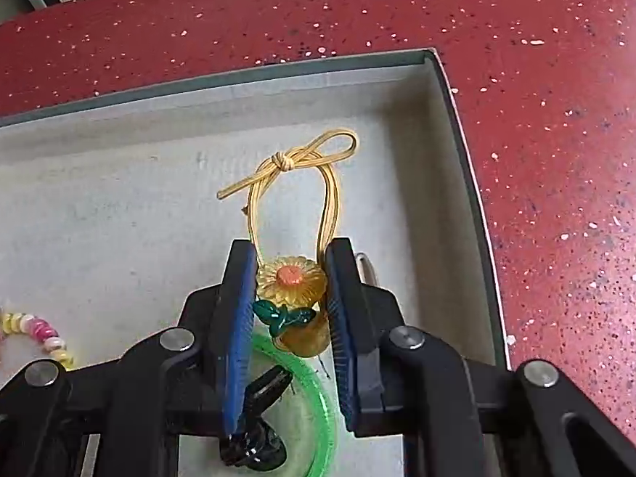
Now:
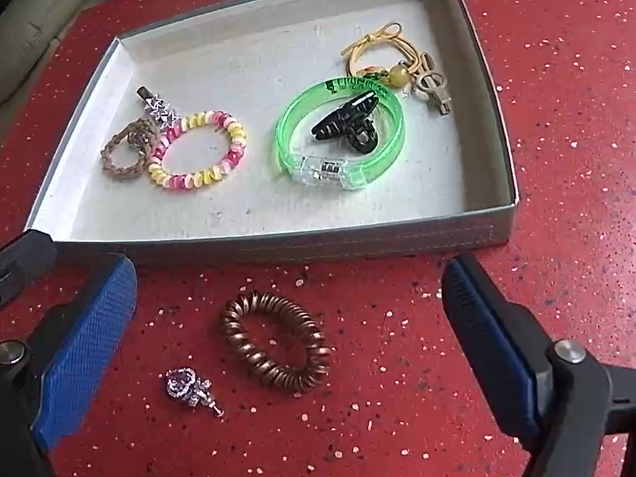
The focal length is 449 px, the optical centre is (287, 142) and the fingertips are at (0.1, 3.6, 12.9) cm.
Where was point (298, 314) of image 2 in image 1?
out of view
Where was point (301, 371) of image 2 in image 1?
out of view
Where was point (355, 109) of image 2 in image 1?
[251, 407]
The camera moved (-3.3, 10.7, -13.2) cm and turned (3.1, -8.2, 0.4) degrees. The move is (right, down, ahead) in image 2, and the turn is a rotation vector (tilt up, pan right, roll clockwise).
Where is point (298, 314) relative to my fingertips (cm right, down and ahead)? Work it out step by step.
Same point in image 1: out of view, so can't triangulate
Depth by eye: about 19.0 cm
Right of the camera: about 0.5 cm
Down from the camera: about 7.7 cm
From the fingertips = (right, down, depth) - fingertips = (0.5, 7.7, 19.0) - (0.1, 3.6, 12.9) = (0.4, 4.1, 6.1) cm
Between the fingers? no
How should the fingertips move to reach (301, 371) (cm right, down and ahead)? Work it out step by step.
Same point in image 1: out of view, so can't triangulate
Depth by eye: about 17.8 cm
Right of the camera: about 0.6 cm
Down from the camera: about 10.0 cm
From the fingertips = (right, down, depth) - fingertips = (0.6, 10.0, 17.8) - (0.1, 3.6, 12.9) = (0.5, 6.4, 4.9) cm
Between the fingers? no
